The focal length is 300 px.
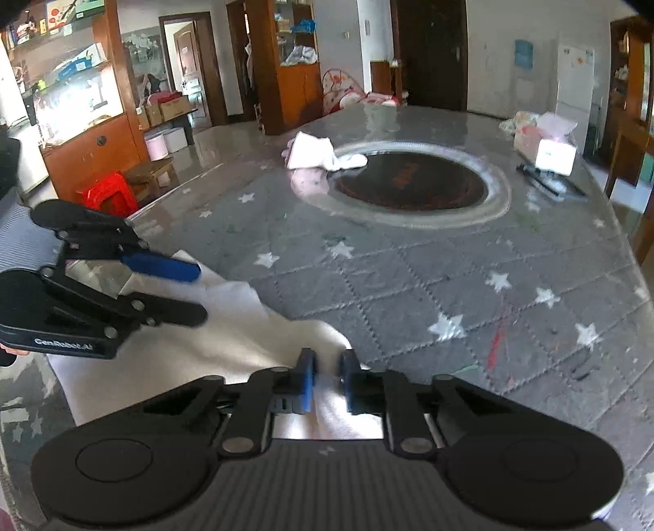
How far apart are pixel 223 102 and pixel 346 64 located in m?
2.018

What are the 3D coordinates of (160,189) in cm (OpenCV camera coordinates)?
(-107.4, -59.8, 168.6)

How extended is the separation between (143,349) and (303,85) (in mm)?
3670

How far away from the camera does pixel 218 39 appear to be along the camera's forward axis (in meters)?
3.233

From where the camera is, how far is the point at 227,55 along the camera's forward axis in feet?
11.092

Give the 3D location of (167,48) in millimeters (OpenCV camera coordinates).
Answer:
(-2348, -3462, 3013)

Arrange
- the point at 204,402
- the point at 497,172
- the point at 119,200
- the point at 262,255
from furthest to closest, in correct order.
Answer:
1. the point at 119,200
2. the point at 497,172
3. the point at 262,255
4. the point at 204,402

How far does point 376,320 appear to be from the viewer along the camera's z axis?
0.208 metres

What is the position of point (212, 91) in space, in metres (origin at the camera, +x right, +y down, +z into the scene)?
(-1.723, -2.887, 3.705)

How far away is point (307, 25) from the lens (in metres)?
2.664

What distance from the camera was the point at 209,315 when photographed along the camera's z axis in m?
0.177

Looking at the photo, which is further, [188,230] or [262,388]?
[188,230]

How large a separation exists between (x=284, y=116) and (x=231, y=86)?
63.04 inches

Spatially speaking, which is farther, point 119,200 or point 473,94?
point 473,94

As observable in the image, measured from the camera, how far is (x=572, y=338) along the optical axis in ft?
0.560

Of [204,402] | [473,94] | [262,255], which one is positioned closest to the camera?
[204,402]

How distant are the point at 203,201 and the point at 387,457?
1.358ft

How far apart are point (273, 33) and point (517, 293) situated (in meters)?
3.452

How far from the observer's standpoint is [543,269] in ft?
0.752

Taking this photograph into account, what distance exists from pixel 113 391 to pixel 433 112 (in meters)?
0.934

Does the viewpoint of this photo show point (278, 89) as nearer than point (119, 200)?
No

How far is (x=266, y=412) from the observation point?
69 mm

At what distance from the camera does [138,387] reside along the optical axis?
150 mm
